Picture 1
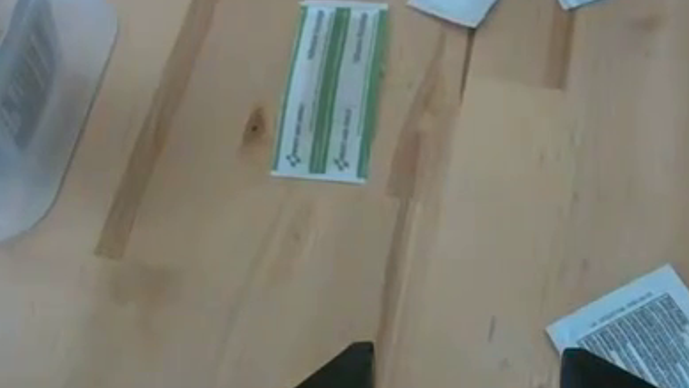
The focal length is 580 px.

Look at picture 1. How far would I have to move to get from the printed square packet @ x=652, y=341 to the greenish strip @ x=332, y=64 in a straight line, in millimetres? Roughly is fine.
Roughly 175 millimeters
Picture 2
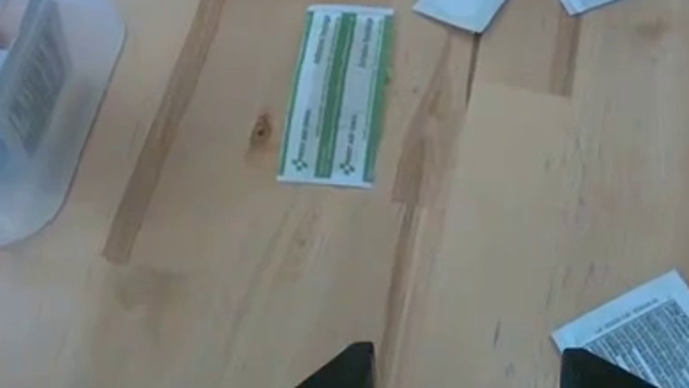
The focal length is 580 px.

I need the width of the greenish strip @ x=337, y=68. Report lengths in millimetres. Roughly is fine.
Roughly 42 millimeters
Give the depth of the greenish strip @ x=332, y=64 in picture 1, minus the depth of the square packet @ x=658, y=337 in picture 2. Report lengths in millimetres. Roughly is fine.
38 millimeters
